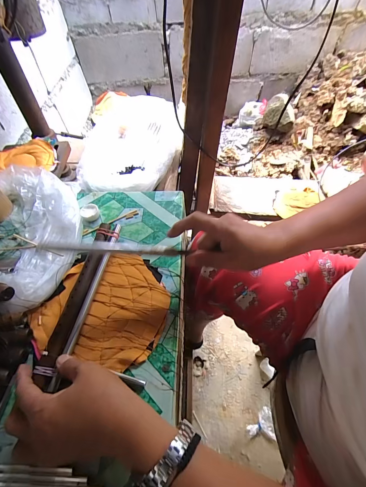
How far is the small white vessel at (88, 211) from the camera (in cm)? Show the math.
Endpoints: (80, 212), (100, 212)
Actual span: about 3.5 cm
Apparent span = 100 - 80 = 20 px
Focal length: about 250 px
Distance from the camera = focal length * actual span / apparent span = 250 * 3.5 / 20 = 43.8 cm
